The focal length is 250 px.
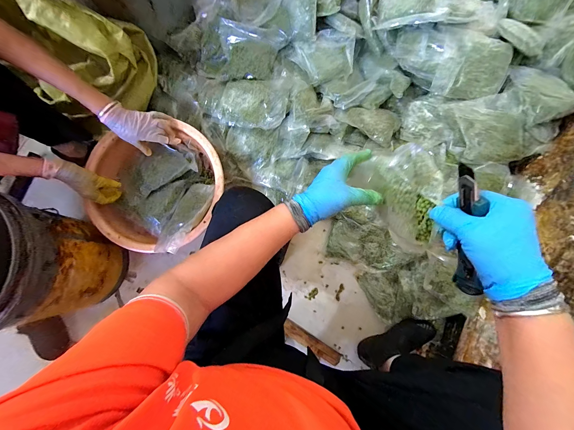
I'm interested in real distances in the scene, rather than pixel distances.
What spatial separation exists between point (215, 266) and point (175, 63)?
93.6cm

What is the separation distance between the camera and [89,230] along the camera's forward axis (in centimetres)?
70.9

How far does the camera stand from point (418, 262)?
2.554 ft

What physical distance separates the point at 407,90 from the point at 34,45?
120.5 cm

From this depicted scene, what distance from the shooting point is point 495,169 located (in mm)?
694

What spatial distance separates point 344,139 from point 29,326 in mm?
1087

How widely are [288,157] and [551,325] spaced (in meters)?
0.697

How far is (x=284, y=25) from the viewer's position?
80.9 cm

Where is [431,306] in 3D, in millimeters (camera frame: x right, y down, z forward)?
(422, 268, 730)

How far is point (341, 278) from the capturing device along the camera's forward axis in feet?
2.676

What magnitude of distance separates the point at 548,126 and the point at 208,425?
99.9 cm

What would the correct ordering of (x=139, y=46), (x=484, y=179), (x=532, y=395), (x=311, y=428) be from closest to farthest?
(x=532, y=395), (x=311, y=428), (x=484, y=179), (x=139, y=46)

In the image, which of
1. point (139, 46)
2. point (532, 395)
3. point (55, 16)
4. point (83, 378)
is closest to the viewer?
point (83, 378)

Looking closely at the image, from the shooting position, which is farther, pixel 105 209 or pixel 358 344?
pixel 358 344

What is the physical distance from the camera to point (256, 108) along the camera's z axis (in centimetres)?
74.3

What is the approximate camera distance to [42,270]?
51.9 centimetres

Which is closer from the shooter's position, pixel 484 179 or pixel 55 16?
pixel 55 16

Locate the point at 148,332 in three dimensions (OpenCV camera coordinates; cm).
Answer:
(-13.8, 11.7, 25.0)

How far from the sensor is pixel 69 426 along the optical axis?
0.158 meters

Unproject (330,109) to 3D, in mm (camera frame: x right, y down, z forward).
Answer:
(138, -332, 788)

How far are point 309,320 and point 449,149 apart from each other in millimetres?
687

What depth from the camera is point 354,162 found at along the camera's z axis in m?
0.394

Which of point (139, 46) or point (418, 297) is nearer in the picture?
point (418, 297)
